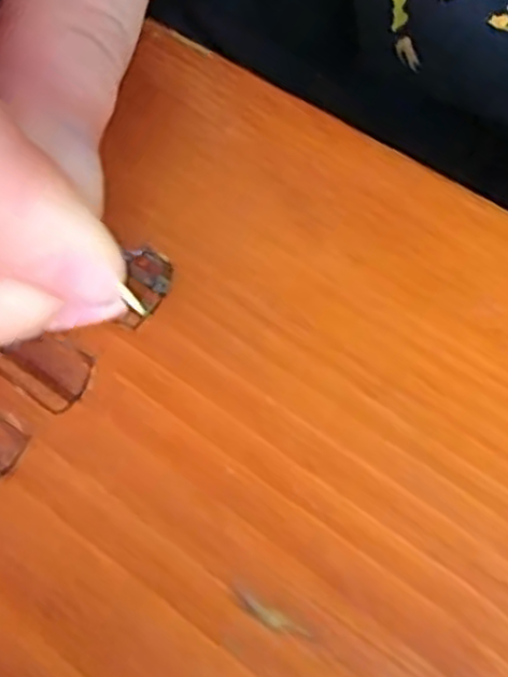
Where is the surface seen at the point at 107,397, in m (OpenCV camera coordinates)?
(-0.020, 0.008, 0.107)

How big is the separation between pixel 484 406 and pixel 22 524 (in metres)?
0.064

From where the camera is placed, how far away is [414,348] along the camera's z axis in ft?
0.366

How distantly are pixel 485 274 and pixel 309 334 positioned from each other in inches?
1.16

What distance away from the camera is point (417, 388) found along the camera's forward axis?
10.9 cm

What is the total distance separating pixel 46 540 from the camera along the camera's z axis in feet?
0.321

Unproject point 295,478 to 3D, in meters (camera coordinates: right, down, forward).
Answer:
(0.005, 0.018, 0.104)

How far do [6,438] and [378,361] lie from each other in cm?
5.3

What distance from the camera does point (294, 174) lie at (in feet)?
0.413

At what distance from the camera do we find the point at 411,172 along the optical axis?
4.96 inches

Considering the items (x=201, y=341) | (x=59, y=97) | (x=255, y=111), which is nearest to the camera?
(x=59, y=97)

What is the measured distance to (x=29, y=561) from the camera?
0.316 feet

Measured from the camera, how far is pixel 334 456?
0.344 ft

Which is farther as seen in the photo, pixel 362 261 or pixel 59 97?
pixel 362 261

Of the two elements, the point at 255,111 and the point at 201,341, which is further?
the point at 255,111

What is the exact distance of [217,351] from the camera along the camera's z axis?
0.111 metres

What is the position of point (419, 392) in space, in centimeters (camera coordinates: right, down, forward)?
(2.3, 0.7, 10.9)

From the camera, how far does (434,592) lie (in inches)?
3.91

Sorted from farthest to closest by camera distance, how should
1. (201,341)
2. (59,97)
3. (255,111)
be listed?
(255,111) → (201,341) → (59,97)

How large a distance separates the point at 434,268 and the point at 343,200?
0.018 meters

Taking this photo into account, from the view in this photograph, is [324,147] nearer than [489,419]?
No

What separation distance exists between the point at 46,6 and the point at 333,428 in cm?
6.7

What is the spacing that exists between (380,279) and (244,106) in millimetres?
41
